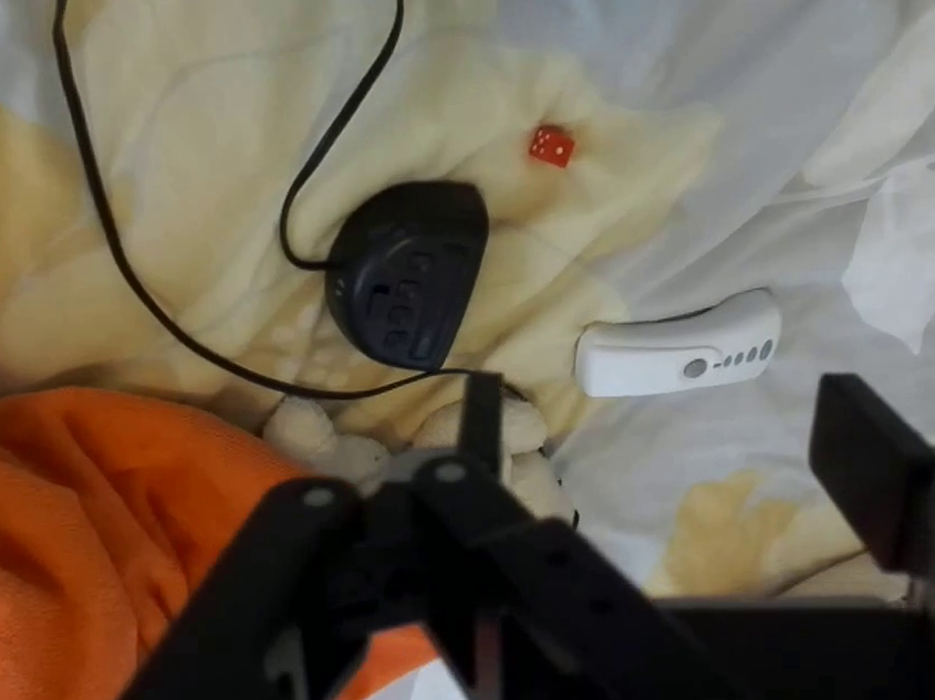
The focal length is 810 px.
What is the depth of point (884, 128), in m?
0.467
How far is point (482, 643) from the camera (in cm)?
10.3
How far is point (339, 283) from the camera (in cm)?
38.7
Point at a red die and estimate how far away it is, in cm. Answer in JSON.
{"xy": [553, 145], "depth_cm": 40.0}
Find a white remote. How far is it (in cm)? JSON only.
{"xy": [676, 353], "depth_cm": 48.5}
